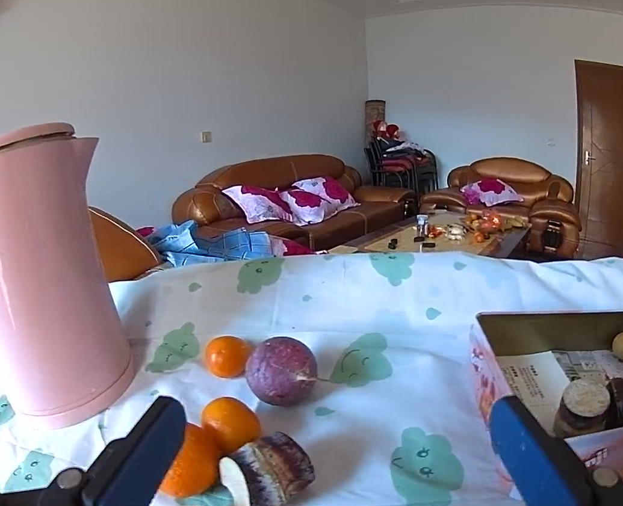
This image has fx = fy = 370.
the spot at (370, 310) z distance from camera (meters)	0.34
depth at the spot at (187, 41) (meters)	2.49
farther object (the spot at (389, 99) | the spot at (266, 169))	spot at (389, 99)
farther from lens, the spot at (240, 281) or the spot at (122, 168)	spot at (122, 168)
the spot at (195, 92) observed depth (meters)	2.65
distance from the spot at (389, 99) to the spot at (240, 281) (meters)	4.61
3D dist the spot at (370, 310) to the spot at (266, 169) (meters)	2.83
